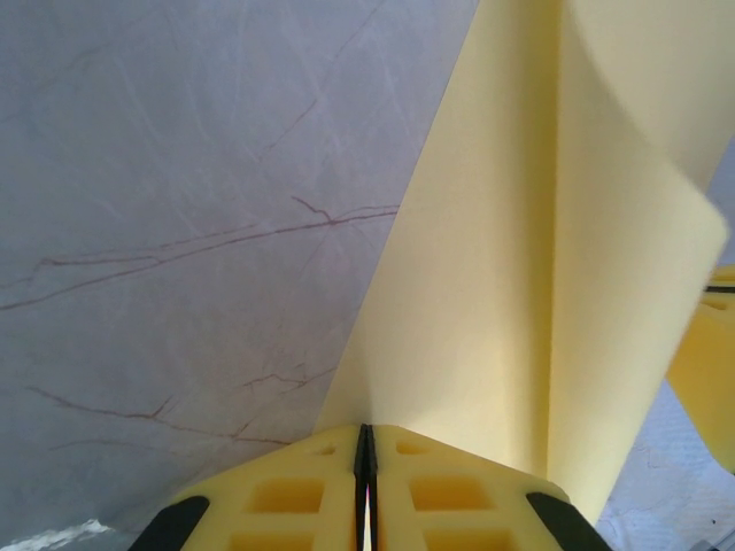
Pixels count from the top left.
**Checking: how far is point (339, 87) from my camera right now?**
Estimated at 2.5 in.

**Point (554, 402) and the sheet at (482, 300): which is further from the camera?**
Point (554, 402) is further away.

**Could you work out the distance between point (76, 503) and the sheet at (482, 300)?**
Just about 3.2 in.

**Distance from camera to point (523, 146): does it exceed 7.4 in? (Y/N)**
N

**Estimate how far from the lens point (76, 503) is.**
It's about 2.6 in away.

